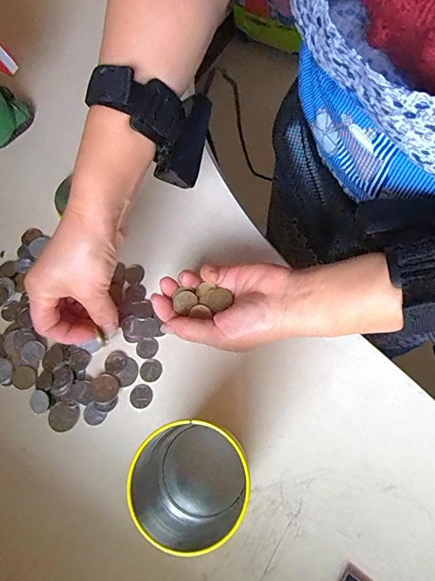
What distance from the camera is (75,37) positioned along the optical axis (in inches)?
19.53

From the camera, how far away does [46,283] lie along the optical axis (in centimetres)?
29.0

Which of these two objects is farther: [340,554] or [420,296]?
[340,554]

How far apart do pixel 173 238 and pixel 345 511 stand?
10.68 inches

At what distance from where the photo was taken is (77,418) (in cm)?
33.2

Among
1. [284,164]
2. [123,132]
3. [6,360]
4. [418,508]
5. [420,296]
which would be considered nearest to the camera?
[420,296]

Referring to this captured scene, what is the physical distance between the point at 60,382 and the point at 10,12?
47.2 cm

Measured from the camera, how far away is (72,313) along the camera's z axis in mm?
336

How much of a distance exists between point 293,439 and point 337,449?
3.6 centimetres

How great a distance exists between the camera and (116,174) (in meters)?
0.273

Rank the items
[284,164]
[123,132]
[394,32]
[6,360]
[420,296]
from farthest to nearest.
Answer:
[284,164] → [6,360] → [123,132] → [420,296] → [394,32]

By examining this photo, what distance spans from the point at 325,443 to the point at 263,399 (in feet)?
0.194

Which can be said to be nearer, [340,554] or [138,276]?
[340,554]

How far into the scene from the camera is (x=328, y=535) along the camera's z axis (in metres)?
0.296

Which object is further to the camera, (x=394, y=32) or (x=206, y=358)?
(x=206, y=358)

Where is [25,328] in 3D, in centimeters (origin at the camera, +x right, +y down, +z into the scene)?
(-17.0, 3.4, 35.6)

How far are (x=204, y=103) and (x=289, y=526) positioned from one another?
1.092 feet

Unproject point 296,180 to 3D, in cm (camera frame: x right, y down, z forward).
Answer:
(8.9, -12.3, 45.1)

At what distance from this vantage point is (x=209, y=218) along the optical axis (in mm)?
392

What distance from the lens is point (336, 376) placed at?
33.7 centimetres

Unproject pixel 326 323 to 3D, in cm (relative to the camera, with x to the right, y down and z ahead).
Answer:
(7.4, 2.2, 27.3)

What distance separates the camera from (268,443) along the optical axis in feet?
1.048

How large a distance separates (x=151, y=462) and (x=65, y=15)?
540mm
